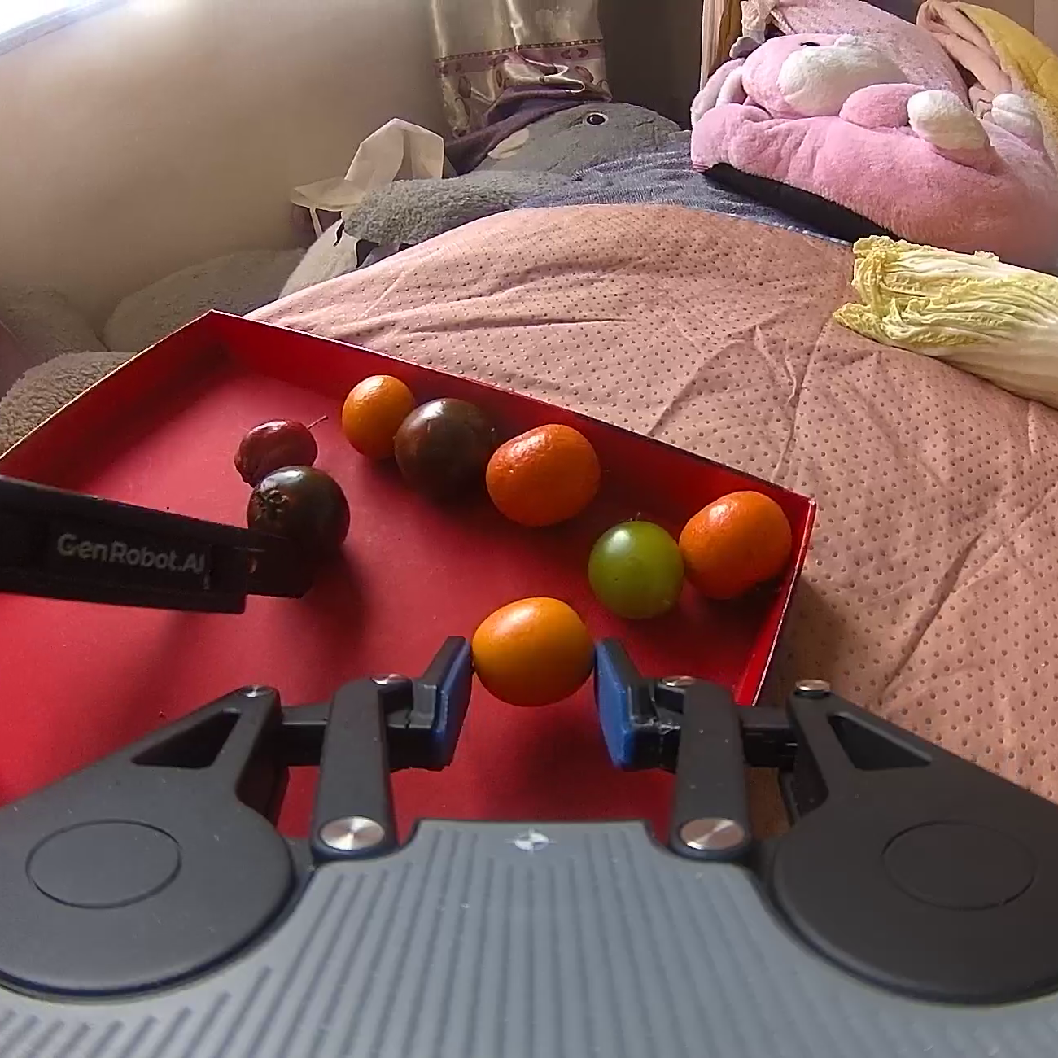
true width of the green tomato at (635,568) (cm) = 3.1
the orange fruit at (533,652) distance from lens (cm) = 13.2
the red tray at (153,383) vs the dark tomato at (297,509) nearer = dark tomato
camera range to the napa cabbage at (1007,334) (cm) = 25.4
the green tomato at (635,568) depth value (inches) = 7.3
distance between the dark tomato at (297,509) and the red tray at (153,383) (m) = 0.181
